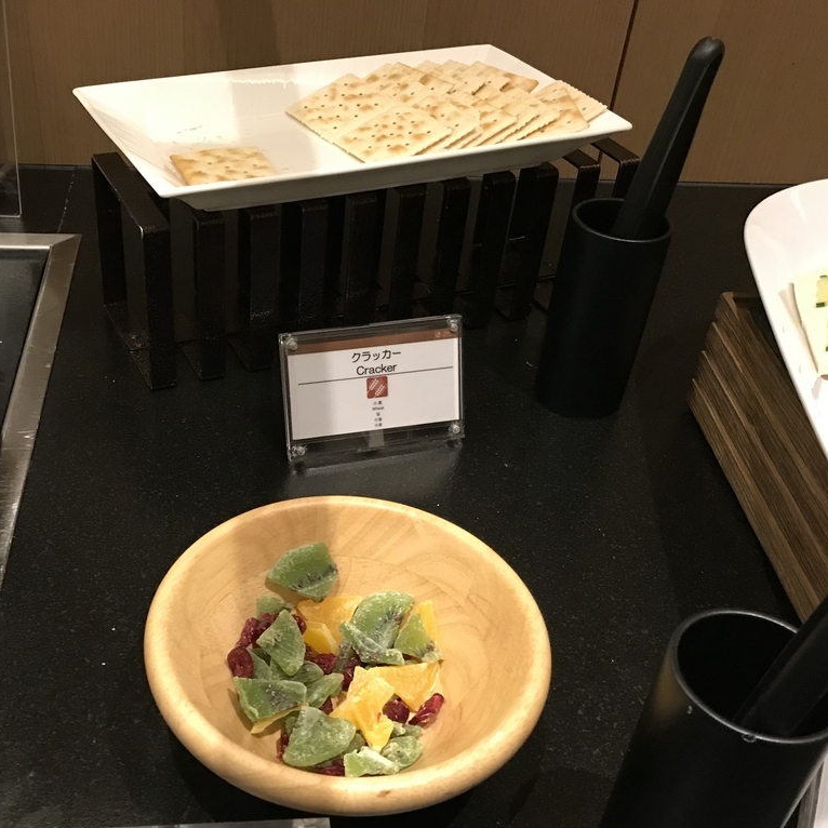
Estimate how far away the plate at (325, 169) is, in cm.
60.3
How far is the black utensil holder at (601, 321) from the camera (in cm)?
57.2
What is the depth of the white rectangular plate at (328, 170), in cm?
60.3
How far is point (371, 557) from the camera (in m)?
0.360
